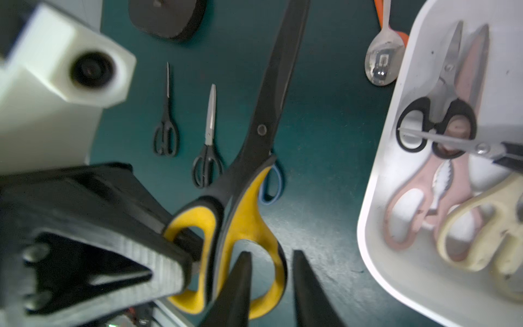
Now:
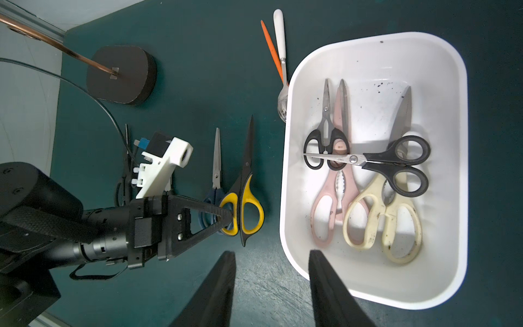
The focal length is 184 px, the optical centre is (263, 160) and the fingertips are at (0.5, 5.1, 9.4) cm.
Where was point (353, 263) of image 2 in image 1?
[439, 281]
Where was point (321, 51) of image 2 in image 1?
out of view
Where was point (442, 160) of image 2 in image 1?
out of view
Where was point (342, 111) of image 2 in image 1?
[474, 74]
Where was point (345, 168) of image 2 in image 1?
[460, 158]
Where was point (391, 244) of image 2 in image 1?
[511, 273]
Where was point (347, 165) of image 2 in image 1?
[465, 154]
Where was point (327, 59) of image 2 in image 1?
out of view
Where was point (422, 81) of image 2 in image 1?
out of view
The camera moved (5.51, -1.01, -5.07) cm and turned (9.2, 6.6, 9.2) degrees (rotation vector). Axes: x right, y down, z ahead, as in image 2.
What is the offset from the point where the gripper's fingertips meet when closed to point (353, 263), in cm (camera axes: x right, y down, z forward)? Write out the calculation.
Same point in image 1: (439, 281)
Lens distortion: small
Without the rotation = (439, 281) rotated by (-9.2, -6.6, -9.2) degrees = (437, 282)
Shift in x = 437 - 353 = 84 px
Pixels from centre = 437 - 263 = 174 px
Depth = (focal length * move right - pixels from centre * move ahead) / shift = (184 * 5.51 - 174 * (-5.07)) / 84 = (1013.84 - (-882.18)) / 84 = 1896.02 / 84 = 22.6 cm
Right of the camera: about 11.0 cm
Down from the camera: about 11.9 cm
From the fingertips = (right, down, depth) - fingertips = (11.0, 11.9, 22.6) - (0.5, 5.1, 9.4) = (10.5, 6.8, 13.2) cm
Between the fingers? no
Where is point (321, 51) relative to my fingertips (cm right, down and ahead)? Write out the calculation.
Same point in image 1: out of view, so can't triangulate
Depth: about 21.7 cm
Right of the camera: about 6.8 cm
Down from the camera: about -12.1 cm
From the fingertips = (right, down, depth) - fingertips = (6.8, -12.1, 21.7) - (0.5, 5.1, 9.4) = (6.3, -17.2, 12.3) cm
Between the fingers? no
